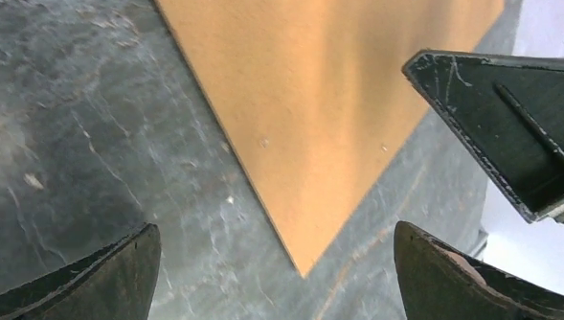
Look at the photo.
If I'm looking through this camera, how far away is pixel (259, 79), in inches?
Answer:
about 7.0 inches
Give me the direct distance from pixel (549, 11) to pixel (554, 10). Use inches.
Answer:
about 0.2 inches
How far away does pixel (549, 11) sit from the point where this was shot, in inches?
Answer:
about 17.2 inches
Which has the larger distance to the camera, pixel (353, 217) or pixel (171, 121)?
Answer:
pixel (353, 217)
